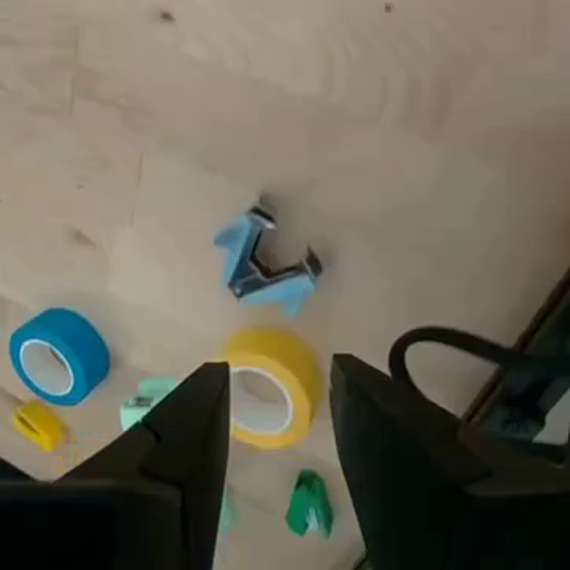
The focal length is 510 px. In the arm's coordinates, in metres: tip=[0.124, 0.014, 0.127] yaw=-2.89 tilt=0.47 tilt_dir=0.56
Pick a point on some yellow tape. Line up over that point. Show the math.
Yellow tape: pixel (265, 395)
Spot straight below the gripper: (392, 196)
Gap right in the picture ~ -0.052 m
Gap up in the picture ~ -0.124 m
Picture right, in the arm's axes = (cos(yaw), sin(yaw)) = (cos(-2.89), sin(-2.89)) = (-0.969, -0.249)
Picture up, in the arm's axes = (-sin(yaw), cos(yaw)) = (0.249, -0.969)
Move = gap right * picture right + gap up * picture up = -0.052 * (-0.969, -0.249) + (-0.124) * (0.249, -0.969) = (0.020, 0.133) m
New position = tip + move = (0.124, 0.014) + (0.020, 0.133) = (0.144, 0.147) m
Distance to move = sqrt(0.020**2 + 0.133**2) = 0.134 m
Lined up already (within 0.02 m)? 0.134 >= 0.02, so no
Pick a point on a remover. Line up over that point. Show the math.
Remover: pixel (265, 271)
Spot straight below the gripper: (392, 196)
Gap right in the picture ~ -0.049 m
Gap up in the picture ~ -0.039 m
Picture right, in the arm's axes = (cos(yaw), sin(yaw)) = (cos(-2.89), sin(-2.89)) = (-0.969, -0.249)
Picture up, in the arm's axes = (-sin(yaw), cos(yaw)) = (0.249, -0.969)
Move = gap right * picture right + gap up * picture up = -0.049 * (-0.969, -0.249) + (-0.039) * (0.249, -0.969) = (0.038, 0.050) m
New position = tip + move = (0.124, 0.014) + (0.038, 0.050) = (0.162, 0.064) m
Distance to move = sqrt(0.038**2 + 0.050**2) = 0.063 m
Lined up already (within 0.02 m)? 0.063 >= 0.02, so no
